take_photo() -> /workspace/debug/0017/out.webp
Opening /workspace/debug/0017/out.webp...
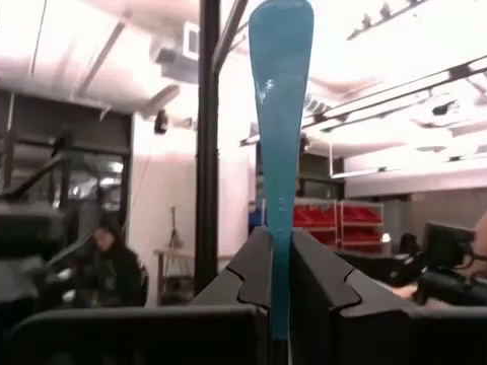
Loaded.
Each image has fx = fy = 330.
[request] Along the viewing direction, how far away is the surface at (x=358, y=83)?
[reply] About 3.73 meters.
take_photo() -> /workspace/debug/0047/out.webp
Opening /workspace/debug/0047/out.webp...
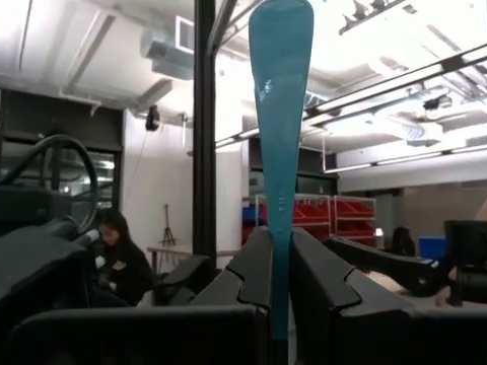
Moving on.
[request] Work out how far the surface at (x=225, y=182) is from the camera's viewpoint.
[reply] About 4.72 meters.
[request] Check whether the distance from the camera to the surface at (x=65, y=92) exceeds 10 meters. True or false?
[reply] False.
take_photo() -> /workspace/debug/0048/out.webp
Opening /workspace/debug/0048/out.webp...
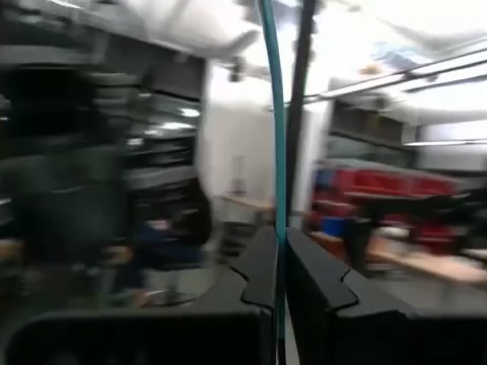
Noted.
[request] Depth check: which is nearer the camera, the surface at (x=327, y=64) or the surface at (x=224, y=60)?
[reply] The surface at (x=327, y=64).
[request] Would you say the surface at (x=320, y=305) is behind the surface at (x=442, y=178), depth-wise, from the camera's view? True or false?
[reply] False.
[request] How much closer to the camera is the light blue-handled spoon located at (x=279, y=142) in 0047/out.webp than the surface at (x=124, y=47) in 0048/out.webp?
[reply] 4.46 meters.
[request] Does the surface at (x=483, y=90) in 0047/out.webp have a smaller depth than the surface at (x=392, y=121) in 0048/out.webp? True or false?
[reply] True.
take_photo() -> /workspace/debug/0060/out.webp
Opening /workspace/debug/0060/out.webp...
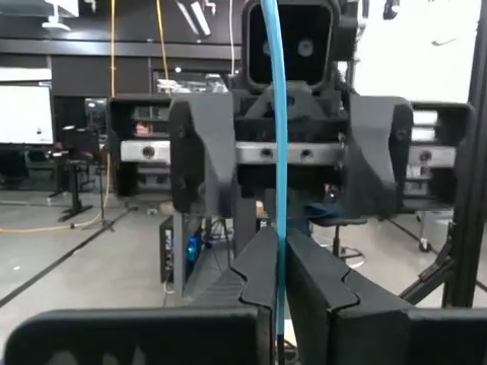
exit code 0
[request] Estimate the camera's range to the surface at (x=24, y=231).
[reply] About 3.54 meters.
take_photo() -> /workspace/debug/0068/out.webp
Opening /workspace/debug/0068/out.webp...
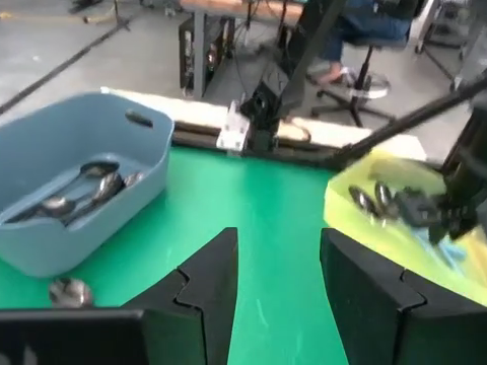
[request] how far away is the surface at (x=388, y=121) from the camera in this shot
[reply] About 2.45 meters.
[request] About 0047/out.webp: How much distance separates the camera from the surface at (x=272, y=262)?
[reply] About 0.08 meters.
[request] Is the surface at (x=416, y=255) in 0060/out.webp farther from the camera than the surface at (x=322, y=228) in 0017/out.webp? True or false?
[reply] False.
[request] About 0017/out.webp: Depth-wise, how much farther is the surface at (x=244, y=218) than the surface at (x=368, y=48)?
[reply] About 1.58 meters.
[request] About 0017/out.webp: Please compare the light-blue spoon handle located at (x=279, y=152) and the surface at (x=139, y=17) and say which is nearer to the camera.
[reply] The light-blue spoon handle located at (x=279, y=152).
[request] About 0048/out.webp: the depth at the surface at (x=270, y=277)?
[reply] About 0.07 meters.
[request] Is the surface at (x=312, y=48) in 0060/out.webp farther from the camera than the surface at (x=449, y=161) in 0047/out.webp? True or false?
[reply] False.
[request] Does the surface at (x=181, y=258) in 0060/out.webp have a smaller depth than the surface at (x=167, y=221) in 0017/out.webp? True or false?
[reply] True.
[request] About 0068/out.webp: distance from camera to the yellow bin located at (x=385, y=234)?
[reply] About 0.44 meters.
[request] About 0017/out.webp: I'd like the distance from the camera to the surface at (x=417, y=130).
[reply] About 4.63 meters.
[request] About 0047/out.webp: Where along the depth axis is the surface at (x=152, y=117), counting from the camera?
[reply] About 4.73 meters.
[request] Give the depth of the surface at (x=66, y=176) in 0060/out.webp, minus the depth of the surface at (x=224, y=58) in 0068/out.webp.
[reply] 2.15 meters.
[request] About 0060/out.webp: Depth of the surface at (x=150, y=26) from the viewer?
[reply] About 4.37 meters.
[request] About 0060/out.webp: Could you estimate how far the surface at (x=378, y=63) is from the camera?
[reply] About 4.38 meters.
